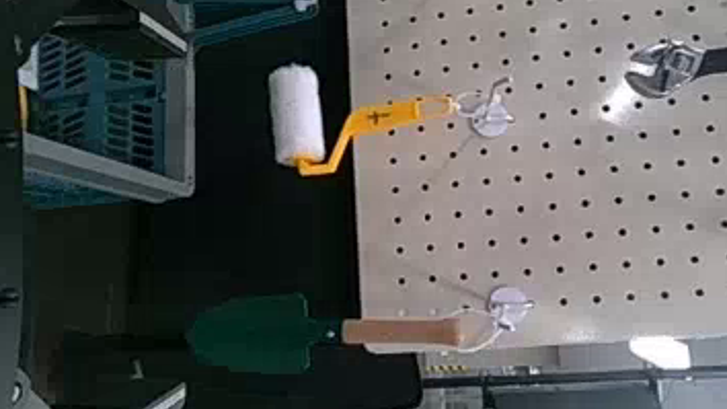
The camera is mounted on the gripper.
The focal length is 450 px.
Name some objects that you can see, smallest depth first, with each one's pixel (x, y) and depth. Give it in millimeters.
gray plastic crate: [103, 130]; 359 mm
white paint roller: [296, 114]; 376 mm
white hook: [489, 118]; 420 mm

